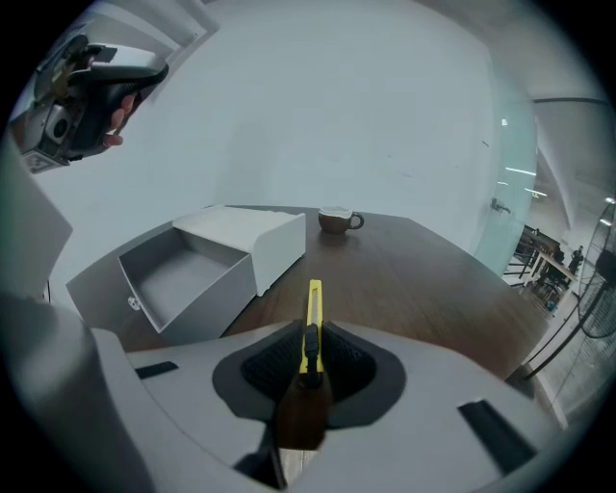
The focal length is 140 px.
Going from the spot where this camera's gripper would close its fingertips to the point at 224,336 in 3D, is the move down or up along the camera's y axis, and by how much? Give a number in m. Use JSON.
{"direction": "down", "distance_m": 0.046}

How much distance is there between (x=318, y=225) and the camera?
49.4 cm

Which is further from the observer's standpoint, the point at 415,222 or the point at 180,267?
the point at 415,222

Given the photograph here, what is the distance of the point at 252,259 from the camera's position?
163mm

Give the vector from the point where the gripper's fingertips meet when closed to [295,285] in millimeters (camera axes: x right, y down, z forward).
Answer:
(-17, 8, 115)

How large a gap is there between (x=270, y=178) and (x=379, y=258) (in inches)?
26.48

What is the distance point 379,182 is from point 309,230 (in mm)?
530

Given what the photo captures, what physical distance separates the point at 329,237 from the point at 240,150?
2.289 ft

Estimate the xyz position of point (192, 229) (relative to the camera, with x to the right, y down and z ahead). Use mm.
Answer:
(-201, -28, 207)

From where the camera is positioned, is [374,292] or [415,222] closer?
[374,292]

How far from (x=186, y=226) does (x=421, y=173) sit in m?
1.017

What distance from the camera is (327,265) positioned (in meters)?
0.277

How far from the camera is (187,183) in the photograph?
0.734m

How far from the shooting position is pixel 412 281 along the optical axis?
23.7cm

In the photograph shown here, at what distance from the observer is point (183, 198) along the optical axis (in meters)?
0.779

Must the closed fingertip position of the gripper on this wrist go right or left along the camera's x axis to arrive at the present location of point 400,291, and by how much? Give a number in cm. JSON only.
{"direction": "right", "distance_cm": 15.7}

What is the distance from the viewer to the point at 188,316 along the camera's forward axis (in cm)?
9.0

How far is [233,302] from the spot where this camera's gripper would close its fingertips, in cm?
8.7

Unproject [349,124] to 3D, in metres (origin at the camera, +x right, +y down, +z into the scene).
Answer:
(0.193, -0.596, 0.580)

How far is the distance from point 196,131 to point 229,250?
3.116ft

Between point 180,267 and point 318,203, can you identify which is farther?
point 318,203

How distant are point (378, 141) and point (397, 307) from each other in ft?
2.558

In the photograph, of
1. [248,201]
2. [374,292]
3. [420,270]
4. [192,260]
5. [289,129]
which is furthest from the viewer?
[248,201]

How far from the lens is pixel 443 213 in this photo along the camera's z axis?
0.727 meters

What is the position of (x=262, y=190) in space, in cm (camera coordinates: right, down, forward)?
(-26.4, -30.8, 74.9)

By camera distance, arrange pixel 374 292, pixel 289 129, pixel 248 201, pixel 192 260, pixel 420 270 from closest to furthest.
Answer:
pixel 374 292 < pixel 192 260 < pixel 420 270 < pixel 289 129 < pixel 248 201

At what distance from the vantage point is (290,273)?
0.807 ft
